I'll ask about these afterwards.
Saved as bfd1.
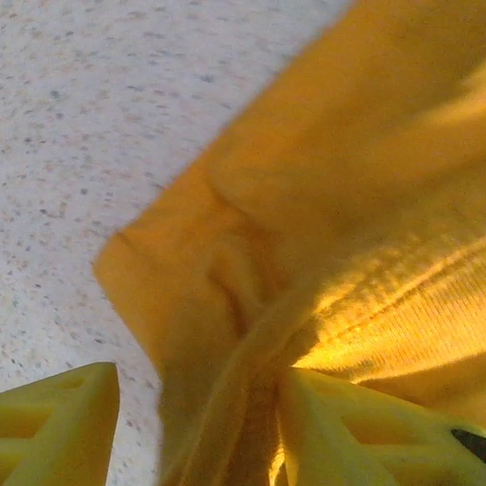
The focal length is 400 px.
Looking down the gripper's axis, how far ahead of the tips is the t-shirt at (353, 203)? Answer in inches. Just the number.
2.1
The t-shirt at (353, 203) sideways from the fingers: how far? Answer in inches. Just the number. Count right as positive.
+2.0
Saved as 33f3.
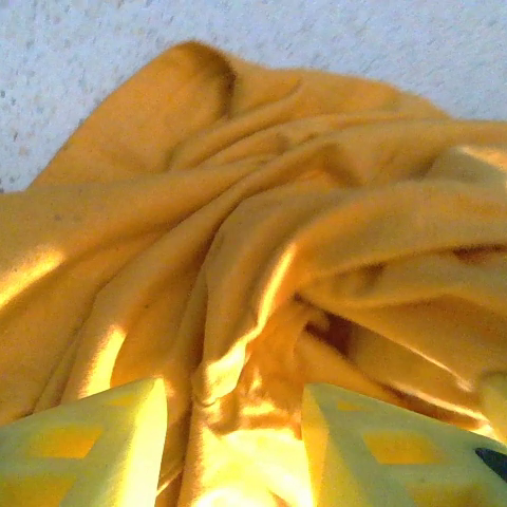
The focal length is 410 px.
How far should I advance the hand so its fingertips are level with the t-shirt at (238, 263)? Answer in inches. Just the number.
2.2
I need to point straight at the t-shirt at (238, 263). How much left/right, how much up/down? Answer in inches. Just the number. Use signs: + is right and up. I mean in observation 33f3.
(+0.0, +0.2)
